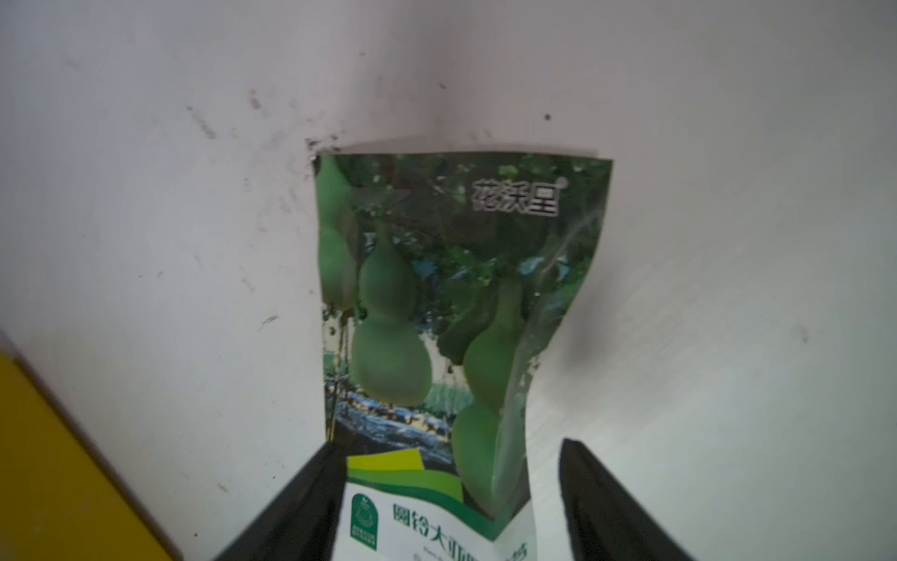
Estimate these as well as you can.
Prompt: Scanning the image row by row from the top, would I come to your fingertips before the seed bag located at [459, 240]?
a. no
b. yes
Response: a

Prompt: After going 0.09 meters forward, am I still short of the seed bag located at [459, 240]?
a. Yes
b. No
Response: b

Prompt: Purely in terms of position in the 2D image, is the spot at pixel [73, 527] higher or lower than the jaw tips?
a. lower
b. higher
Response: a

